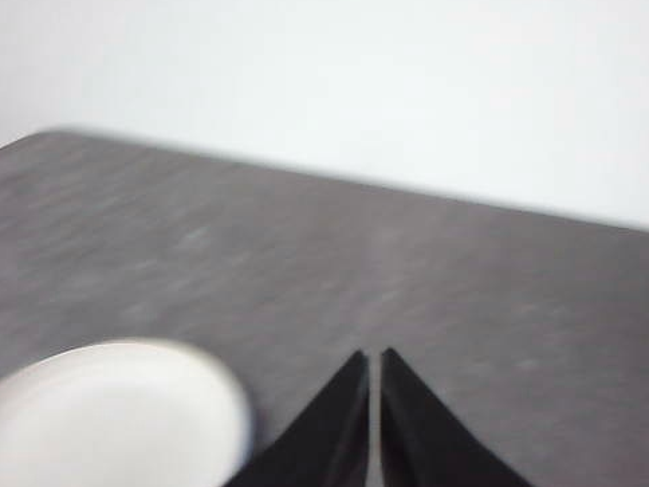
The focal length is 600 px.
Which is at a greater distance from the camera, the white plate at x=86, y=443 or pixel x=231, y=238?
Pixel x=231, y=238 is deeper.
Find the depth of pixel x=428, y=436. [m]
Approximately 0.086 metres.
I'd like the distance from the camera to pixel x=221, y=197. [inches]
It's 31.7 inches away.
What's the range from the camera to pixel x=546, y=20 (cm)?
About 62.4 centimetres from the camera.
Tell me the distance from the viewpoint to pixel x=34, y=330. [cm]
The camera is 60.3 centimetres from pixel x=34, y=330.
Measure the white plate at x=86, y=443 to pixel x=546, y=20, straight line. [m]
Around 0.587 metres, point to point.
